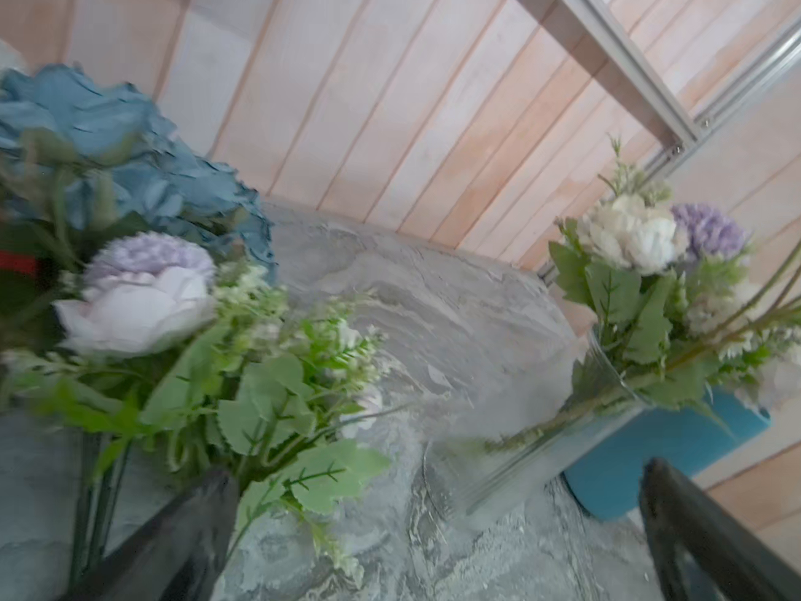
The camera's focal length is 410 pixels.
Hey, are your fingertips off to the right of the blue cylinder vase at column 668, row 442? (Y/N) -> N
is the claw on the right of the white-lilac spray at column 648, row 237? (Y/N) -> N
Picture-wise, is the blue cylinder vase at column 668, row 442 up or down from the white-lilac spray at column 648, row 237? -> down
